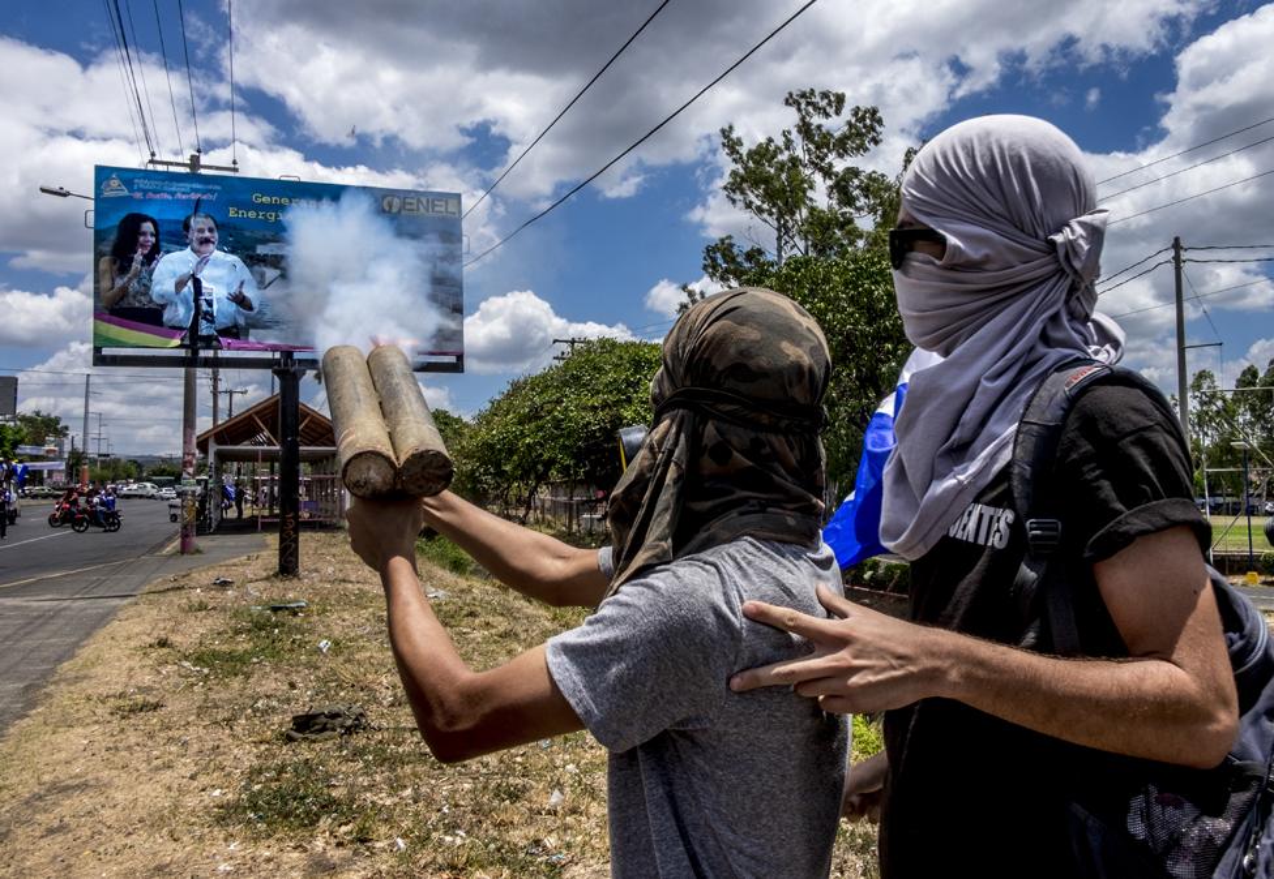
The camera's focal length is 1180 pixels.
1. I'd like to know the width of the white head scarf at (990, 308). (in centimetres)
27
2. How wide do my fingers need to spread to hold the homemade mortar tube at (409, 424) (centimetres)?
7
3. how long is the camouflage bandana at (729, 433) actually, not in the image
(in centimetres)
38
